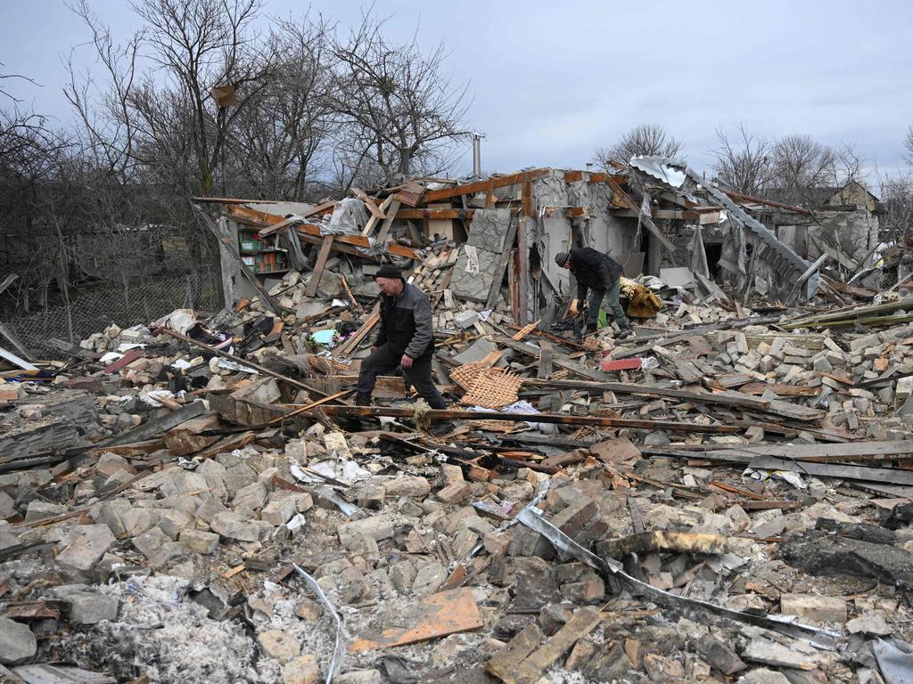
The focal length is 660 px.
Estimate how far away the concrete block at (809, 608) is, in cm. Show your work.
Edges: (779, 605), (847, 610)
Actual size: about 36.3 cm
Size in the image = sqrt((847 - 779)^2 + (610 - 605)^2) = 68 px
Distance from the camera = focal length * actual size / size in the image = 660 * 36.3 / 68 = 352.3 cm
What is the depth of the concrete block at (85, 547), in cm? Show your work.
Edges: (105, 524), (68, 568)
Actual size: about 35.9 cm
Size in the image = sqrt((105 - 68)^2 + (568 - 524)^2) = 57 px
Distance from the camera = focal length * actual size / size in the image = 660 * 35.9 / 57 = 415.7 cm
